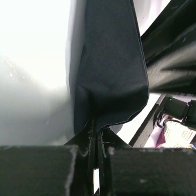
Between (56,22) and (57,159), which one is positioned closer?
(57,159)

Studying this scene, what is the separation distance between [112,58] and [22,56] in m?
0.06

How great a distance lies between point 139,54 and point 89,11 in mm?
41

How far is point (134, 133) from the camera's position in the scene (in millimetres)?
337

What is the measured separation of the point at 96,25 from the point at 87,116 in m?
0.07

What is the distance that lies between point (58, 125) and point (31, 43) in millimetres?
61

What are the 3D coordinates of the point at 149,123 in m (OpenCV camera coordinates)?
(0.148, 0.074, 0.451)

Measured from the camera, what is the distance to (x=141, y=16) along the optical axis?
169mm

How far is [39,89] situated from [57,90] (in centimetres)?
1.4

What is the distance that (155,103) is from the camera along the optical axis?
16.75 inches

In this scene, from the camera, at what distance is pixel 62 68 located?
0.332 ft

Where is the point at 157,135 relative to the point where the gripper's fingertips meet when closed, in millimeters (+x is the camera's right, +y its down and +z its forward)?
(311, 174, 670)

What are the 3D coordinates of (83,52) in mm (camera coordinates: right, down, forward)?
(-10, -31, 109)

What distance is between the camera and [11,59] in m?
0.07

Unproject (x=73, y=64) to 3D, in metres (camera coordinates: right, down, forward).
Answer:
(-0.017, -0.023, 0.108)

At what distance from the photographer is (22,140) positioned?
0.312ft

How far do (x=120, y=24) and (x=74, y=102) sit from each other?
0.209 ft

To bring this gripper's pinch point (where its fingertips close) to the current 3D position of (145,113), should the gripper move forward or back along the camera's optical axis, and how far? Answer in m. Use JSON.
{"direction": "forward", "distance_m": 0.213}

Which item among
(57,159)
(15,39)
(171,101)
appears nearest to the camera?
(57,159)

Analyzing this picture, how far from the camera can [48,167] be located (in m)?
0.03

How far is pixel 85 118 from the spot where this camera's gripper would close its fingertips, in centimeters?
2.2

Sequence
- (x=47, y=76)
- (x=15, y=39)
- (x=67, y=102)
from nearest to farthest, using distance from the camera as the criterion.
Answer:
(x=15, y=39) < (x=47, y=76) < (x=67, y=102)

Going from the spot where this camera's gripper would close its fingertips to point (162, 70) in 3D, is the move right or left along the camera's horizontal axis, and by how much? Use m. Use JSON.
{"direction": "right", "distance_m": 0.047}

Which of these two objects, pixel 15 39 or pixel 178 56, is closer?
pixel 15 39

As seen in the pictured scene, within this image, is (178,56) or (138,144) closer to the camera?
(178,56)

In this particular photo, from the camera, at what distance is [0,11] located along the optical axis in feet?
0.21

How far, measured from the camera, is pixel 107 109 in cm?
12.4
